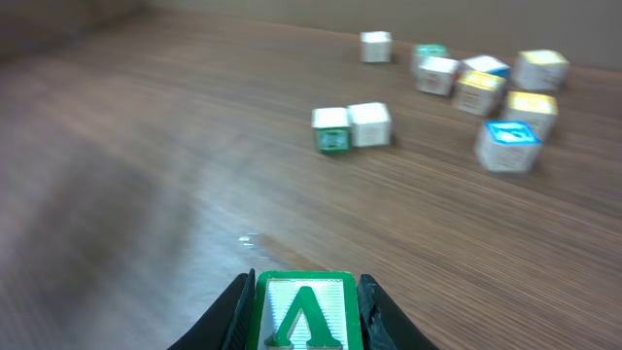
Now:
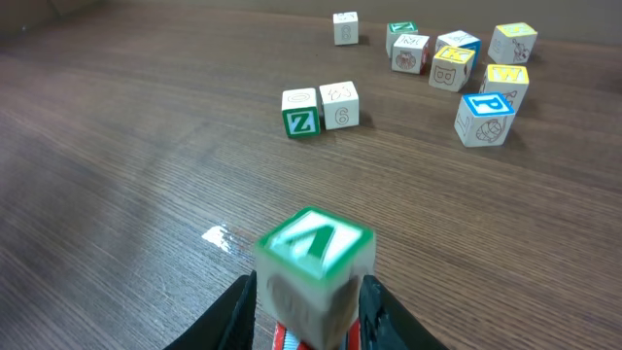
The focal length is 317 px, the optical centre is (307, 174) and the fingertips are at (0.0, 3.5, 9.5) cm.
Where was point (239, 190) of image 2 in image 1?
[274, 200]
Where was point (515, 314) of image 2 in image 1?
[528, 333]
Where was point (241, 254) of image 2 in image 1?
[277, 260]
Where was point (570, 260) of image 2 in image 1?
[582, 286]
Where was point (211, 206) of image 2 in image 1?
[248, 214]
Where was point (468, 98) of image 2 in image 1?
[491, 125]
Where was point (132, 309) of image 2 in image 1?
[179, 303]
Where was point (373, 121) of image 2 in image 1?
[400, 140]
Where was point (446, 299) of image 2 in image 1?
[462, 314]
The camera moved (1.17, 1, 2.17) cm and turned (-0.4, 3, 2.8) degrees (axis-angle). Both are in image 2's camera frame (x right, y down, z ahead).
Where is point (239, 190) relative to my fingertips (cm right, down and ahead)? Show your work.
In image 1: (274, 200)
Lens distortion: small
With the camera's turn undone = (274, 200) rotated by (0.4, -3, -2.8) degrees = (258, 200)
Disparity in x = 258 - 239 = 19 px
Pixels from centre = 258 - 307 = -49 px
Depth = (focal length * move right - pixels from centre * move ahead) / disparity = (317 * 1.17 - (-49) * 2.17) / 19 = (370.89 - (-106.33)) / 19 = 477.22 / 19 = 25.1 cm
Right of the camera = (x - centre x) * depth / focal length = (239 - 307) * 25.1 / 317 = -5.4 cm
Down from the camera = (y - centre y) * depth / focal length = (190 - 174) * 25.1 / 317 = 1.3 cm
Offset = (right, down, depth) - fingertips = (-5.4, 1.3, 25.1) - (0.0, 3.5, 9.5) = (-5.4, -2.2, 15.6) cm
Between the fingers? no
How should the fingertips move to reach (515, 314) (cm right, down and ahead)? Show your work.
In image 1: (528, 333)
Lens distortion: small
With the camera's turn undone = (528, 333) rotated by (0.4, -3, -2.8) degrees = (511, 315)
Disparity in x = 511 - 515 = -4 px, too small to triangulate
Depth by eye ≈ 16.1 cm
Right of the camera ≈ 10.7 cm
Down from the camera ≈ 7.2 cm
Offset = (right, down, depth) - fingertips = (10.7, 7.2, 16.1) - (0.0, 3.5, 9.5) = (10.7, 3.7, 6.6) cm
Between the fingers? no
